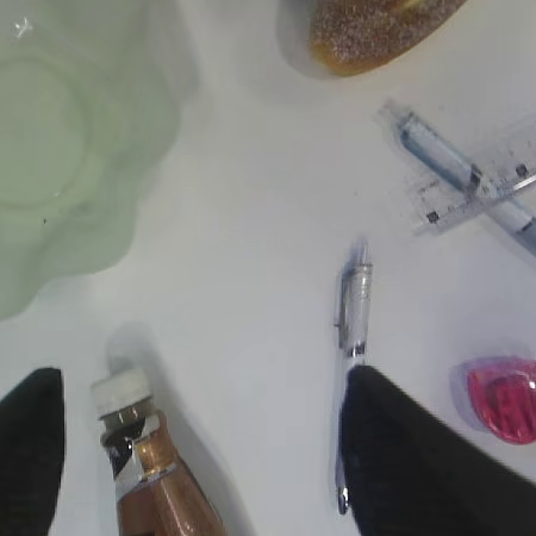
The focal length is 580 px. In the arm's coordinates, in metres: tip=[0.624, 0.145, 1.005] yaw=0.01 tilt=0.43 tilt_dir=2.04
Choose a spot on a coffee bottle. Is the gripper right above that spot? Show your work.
Coffee bottle: pixel (157, 481)
Spot straight below the gripper: (272, 313)
Error right in the image: about -0.057 m
Error up in the image: about -0.085 m
Image right, in the arm's axes = (cos(yaw), sin(yaw)) = (cos(0.01), sin(0.01)) = (1.000, 0.010)
Image up, in the arm's axes = (-sin(yaw), cos(yaw)) = (-0.010, 1.000)
Move = error right * image right + error up * image up = -0.057 * (1.000, 0.010) + (-0.085) * (-0.010, 1.000) = (-0.056, -0.086) m
New position = tip + move = (0.624, 0.145) + (-0.056, -0.086) = (0.568, 0.059) m
Length of the move = sqrt((-0.056)^2 + (-0.086)^2) = 0.103 m
Lined up (within 0.02 m)? 0.103 >= 0.02, so no
